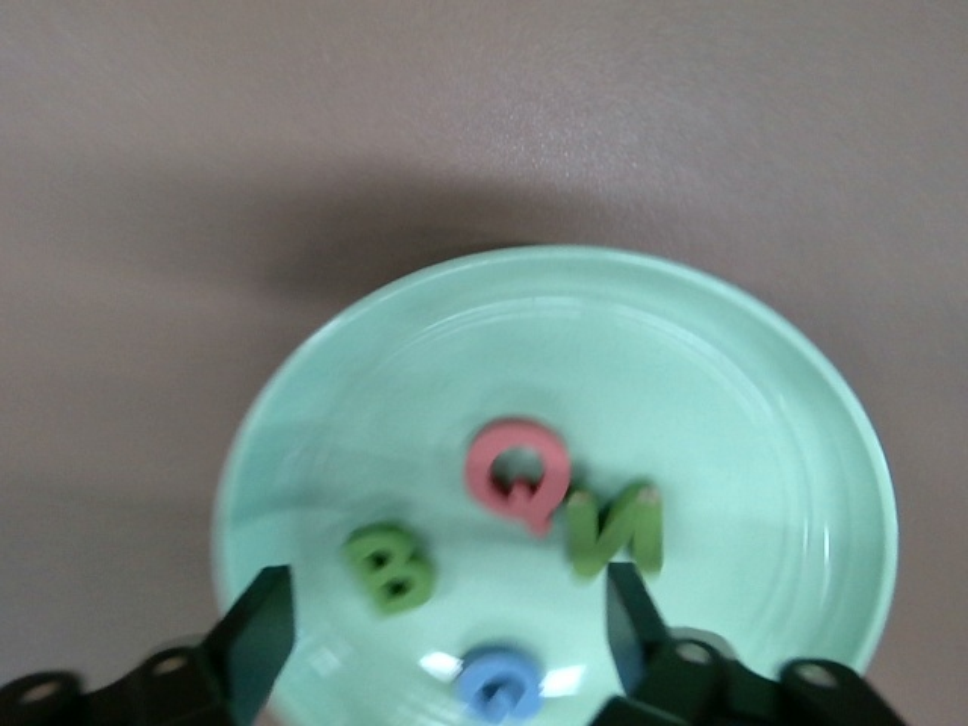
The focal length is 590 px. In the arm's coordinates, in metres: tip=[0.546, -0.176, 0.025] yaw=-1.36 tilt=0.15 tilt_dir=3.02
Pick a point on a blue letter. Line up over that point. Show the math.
Blue letter: pixel (499, 682)
Where the gripper would land: (458, 523)
Error right in the picture ≈ 0.014 m
Error up in the picture ≈ -0.059 m
Picture right, in the arm's axes = (cos(yaw), sin(yaw)) = (cos(-1.36), sin(-1.36)) = (0.209, -0.978)
Picture up, in the arm's axes = (-sin(yaw), cos(yaw)) = (0.978, 0.209)
Move = error right × picture right + error up × picture up = 0.014 × (0.209, -0.978) + (-0.059) × (0.978, 0.209) = (-0.055, -0.026) m
Goal = tip + move = (0.546, -0.176) + (-0.055, -0.026) = (0.491, -0.202) m
Distance to move = √((-0.055)² + (-0.026)²) = 0.061 m
Lined up before the move (within 0.02 m)? 0.061 ≥ 0.02, so no
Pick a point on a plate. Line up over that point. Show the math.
Plate: pixel (787, 456)
Where the gripper would land: (458, 523)
Error right in the picture ≈ 0.102 m
Error up in the picture ≈ 0.026 m
Picture right, in the arm's axes = (cos(yaw), sin(yaw)) = (cos(-1.36), sin(-1.36)) = (0.209, -0.978)
Picture up, in the arm's axes = (-sin(yaw), cos(yaw)) = (0.978, 0.209)
Move = error right × picture right + error up × picture up = 0.102 × (0.209, -0.978) + 0.026 × (0.978, 0.209) = (0.047, -0.094) m
Goal = tip + move = (0.546, -0.176) + (0.047, -0.094) = (0.593, -0.270) m
Distance to move = √(0.047² + (-0.094)²) = 0.105 m
Lined up before the move (within 0.02 m)? 0.105 ≥ 0.02, so no
